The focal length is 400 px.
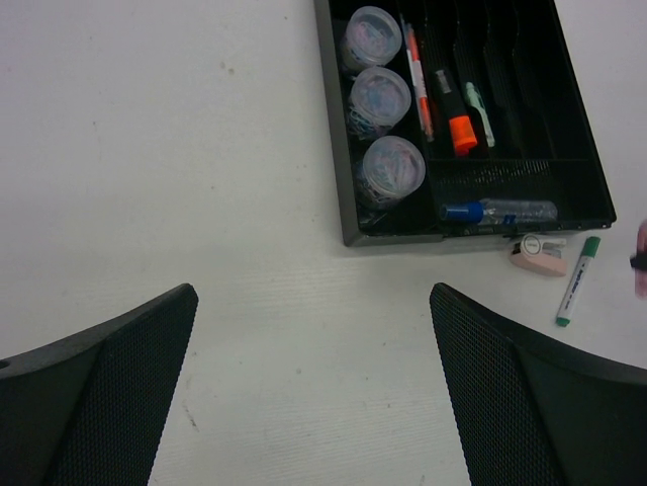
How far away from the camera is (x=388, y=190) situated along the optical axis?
369 mm

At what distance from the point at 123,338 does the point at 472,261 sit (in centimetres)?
38.6

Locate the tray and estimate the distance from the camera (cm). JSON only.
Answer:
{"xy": [587, 193], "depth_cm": 44.7}

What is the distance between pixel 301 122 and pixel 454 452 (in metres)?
0.363

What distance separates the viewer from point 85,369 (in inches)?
3.36

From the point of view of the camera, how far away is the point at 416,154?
380 millimetres

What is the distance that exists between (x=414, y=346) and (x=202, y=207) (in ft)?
0.806

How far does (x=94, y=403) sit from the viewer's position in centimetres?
8.8

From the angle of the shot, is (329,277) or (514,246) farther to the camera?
(514,246)

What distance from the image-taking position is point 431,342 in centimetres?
39.3

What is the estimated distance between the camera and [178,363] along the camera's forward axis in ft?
0.443

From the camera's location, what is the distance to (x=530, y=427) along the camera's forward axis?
0.076 metres

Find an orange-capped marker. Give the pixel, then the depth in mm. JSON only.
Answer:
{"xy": [462, 133], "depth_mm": 418}

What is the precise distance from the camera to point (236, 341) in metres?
0.350

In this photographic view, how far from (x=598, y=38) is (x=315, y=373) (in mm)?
611

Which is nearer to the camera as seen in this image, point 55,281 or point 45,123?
point 55,281

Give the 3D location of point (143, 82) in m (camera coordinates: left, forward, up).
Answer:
(0.185, 0.387, 0.162)

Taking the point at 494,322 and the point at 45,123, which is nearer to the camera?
the point at 494,322

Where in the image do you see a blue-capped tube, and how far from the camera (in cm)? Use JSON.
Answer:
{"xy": [500, 212], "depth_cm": 41.3}

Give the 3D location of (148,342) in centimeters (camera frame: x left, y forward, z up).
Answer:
(5.3, 11.4, -2.8)
